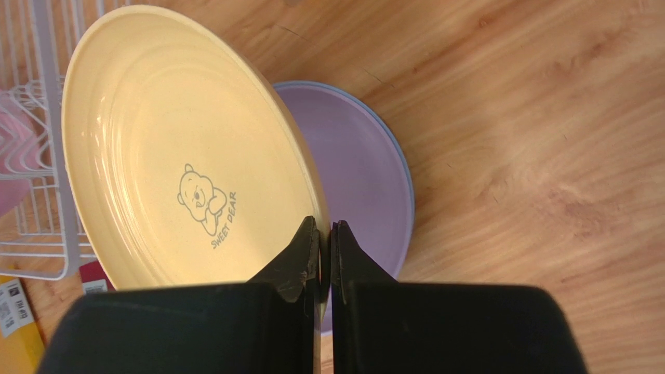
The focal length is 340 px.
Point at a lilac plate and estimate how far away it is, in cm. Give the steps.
Pixel: (354, 147)
Opposite edges: (323, 84), (401, 267)
Size in the image = √((401 - 323)² + (267 - 84)²) = 199 px
Physical size ≈ 15.0 cm
Distance from the camera = focal length · physical size / size in the image = 340 · 15.0 / 199 = 25.6 cm
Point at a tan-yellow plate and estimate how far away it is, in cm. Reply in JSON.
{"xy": [197, 190], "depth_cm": 19.5}
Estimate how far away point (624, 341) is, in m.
0.22
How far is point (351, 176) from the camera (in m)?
0.28
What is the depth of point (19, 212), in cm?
49.9
